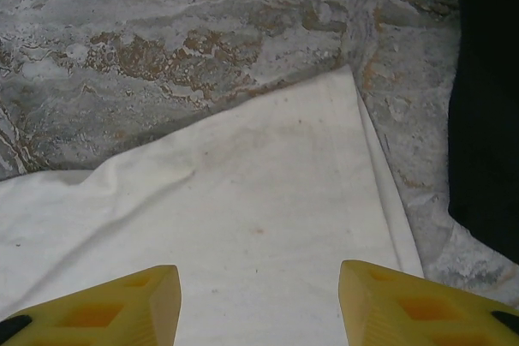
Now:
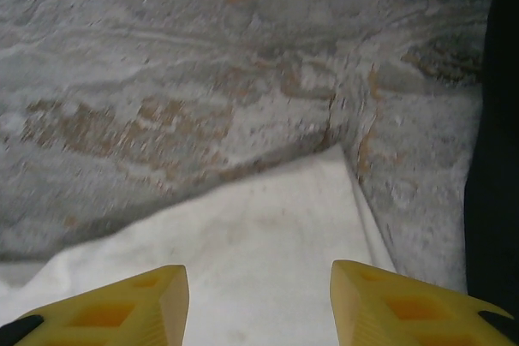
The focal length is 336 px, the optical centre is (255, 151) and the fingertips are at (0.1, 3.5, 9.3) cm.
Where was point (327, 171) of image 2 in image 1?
[338, 84]
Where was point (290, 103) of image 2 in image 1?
[309, 34]
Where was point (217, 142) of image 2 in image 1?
[248, 66]
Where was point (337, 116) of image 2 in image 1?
[347, 45]
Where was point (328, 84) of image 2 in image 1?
[340, 19]
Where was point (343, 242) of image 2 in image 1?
[348, 147]
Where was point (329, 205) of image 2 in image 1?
[338, 115]
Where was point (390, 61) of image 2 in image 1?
[391, 0]
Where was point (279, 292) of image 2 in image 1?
[294, 190]
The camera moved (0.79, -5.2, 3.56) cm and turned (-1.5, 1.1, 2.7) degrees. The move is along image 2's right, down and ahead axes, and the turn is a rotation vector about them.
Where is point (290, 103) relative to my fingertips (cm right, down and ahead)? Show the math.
Match in image 1: (309, 34)
Lens distortion: small
Without the rotation = (309, 34) rotated by (1.5, -1.1, -2.7) degrees = (297, 22)
Disparity in y = 22 - 103 = -81 px
Pixels from centre = 22 - 151 = -129 px
Depth = (focal length * move down - pixels from centre * move ahead) / disparity = (336 * (-5.2) - (-129) * 3.56) / (-81) = (-1747.2 - (-459.24)) / (-81) = -1287.96 / (-81) = 15.9 cm
Right of the camera = (x - centre x) * depth / focal length = (290 - 255) * 15.9 / 336 = 1.7 cm
Down from the camera = (y - centre y) * depth / focal length = (103 - 151) * 15.9 / 336 = -2.3 cm
From the fingertips = (right, down, depth) - fingertips = (1.7, -2.3, 15.9) - (0.1, 3.5, 9.3) = (1.6, -5.8, 6.6) cm
Would the fingertips close on that exact spot? no
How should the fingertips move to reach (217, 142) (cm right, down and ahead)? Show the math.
Match in image 1: (248, 66)
Lens distortion: small
Without the rotation = (248, 66) rotated by (1.5, -1.1, -2.7) degrees = (237, 57)
Disparity in y = 57 - 142 = -85 px
Pixels from centre = 57 - 151 = -94 px
Depth = (focal length * move down - pixels from centre * move ahead) / disparity = (336 * (-5.2) - (-94) * 3.56) / (-85) = (-1747.2 - (-334.64)) / (-85) = -1412.56 / (-85) = 16.6 cm
Right of the camera = (x - centre x) * depth / focal length = (217 - 255) * 16.6 / 336 = -1.9 cm
Down from the camera = (y - centre y) * depth / focal length = (142 - 151) * 16.6 / 336 = -0.4 cm
From the fingertips = (right, down, depth) - fingertips = (-1.9, -0.4, 16.6) - (0.1, 3.5, 9.3) = (-2.0, -3.9, 7.3) cm
Would the fingertips close on that exact spot? no
